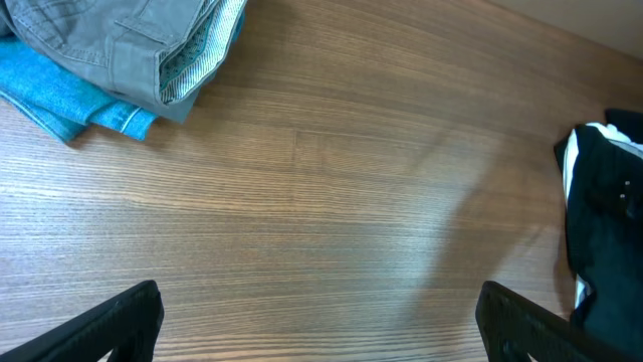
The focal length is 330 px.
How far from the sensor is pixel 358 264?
38.0 cm

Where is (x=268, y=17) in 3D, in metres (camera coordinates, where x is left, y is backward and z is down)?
(0.064, -0.388, -0.196)

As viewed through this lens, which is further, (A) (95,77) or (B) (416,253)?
(B) (416,253)

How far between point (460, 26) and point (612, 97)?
1.252 ft

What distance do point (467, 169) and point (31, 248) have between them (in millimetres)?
499

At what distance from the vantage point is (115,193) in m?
0.302

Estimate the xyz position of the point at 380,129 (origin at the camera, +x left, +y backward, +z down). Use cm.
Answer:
(-7.5, -42.2, -6.8)

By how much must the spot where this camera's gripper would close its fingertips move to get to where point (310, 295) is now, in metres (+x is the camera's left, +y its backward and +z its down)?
(0.012, -0.259, 0.089)

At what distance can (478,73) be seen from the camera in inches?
19.88

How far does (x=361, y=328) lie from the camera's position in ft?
1.211

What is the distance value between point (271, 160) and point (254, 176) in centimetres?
2.7

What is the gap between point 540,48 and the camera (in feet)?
1.873

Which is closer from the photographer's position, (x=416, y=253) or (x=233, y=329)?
(x=233, y=329)

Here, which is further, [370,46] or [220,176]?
[370,46]

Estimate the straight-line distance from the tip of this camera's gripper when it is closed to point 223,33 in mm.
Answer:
253

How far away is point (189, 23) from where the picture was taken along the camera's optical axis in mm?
255

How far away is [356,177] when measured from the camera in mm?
397

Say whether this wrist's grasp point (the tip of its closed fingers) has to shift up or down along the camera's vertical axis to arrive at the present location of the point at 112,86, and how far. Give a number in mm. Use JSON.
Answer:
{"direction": "up", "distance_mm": 105}

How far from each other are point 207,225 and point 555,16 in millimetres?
672

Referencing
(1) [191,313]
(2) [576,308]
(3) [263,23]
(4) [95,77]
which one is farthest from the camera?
(2) [576,308]

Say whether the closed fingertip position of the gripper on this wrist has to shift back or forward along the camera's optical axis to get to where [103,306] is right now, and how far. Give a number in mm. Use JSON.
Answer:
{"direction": "back", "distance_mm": 20}

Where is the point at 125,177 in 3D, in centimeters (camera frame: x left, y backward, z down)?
(18.7, -30.7, -0.4)

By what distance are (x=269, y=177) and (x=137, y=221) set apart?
0.135 metres

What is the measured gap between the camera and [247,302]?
1.080 ft

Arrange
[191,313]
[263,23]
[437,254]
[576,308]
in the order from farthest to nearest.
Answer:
[576,308]
[437,254]
[263,23]
[191,313]

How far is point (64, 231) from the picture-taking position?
283 millimetres

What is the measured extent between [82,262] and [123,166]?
0.092 meters
